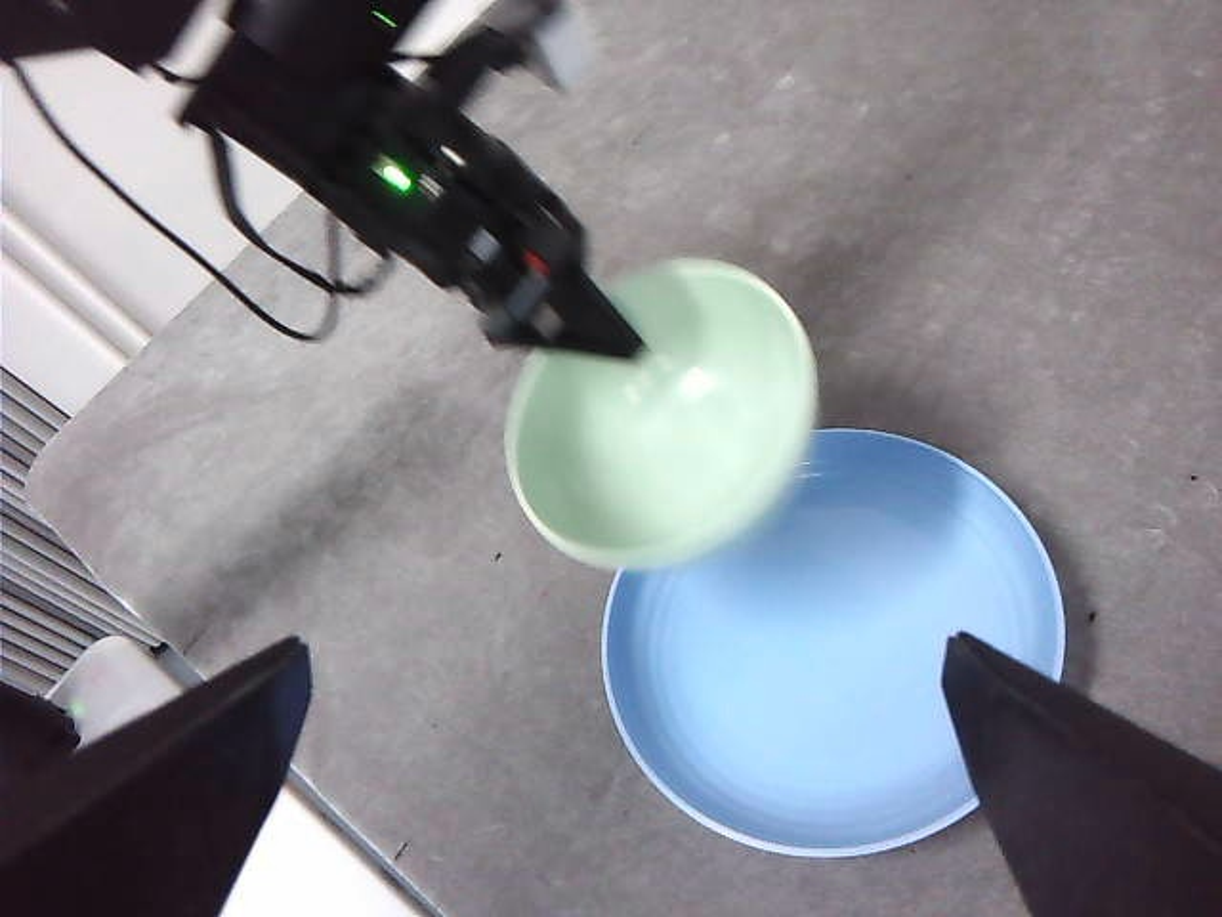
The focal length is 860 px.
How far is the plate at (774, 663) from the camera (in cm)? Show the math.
Actual size ≈ 19.1 cm
Edge pixels: (660, 788), (1028, 525)
Size in pixels = √((1028 - 660)² + (788 - 525)²) = 452 px
Distance from the camera = focal length · actual size / size in pixels = 860 · 19.1 / 452 = 36.3 cm
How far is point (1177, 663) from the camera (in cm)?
34.0
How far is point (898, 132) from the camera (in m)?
0.574
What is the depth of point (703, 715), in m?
0.389
